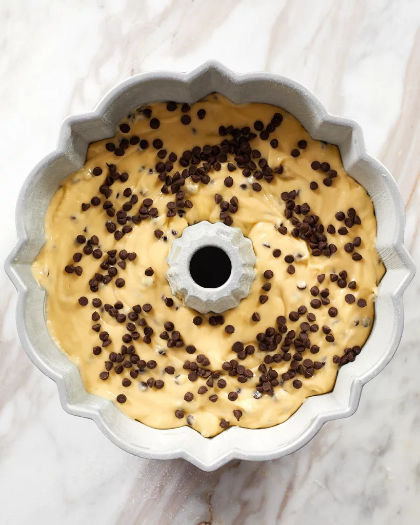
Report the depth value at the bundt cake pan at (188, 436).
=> 49.8 cm.
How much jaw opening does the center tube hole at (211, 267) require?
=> 2.8 cm.
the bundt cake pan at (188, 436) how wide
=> 24.1 cm.
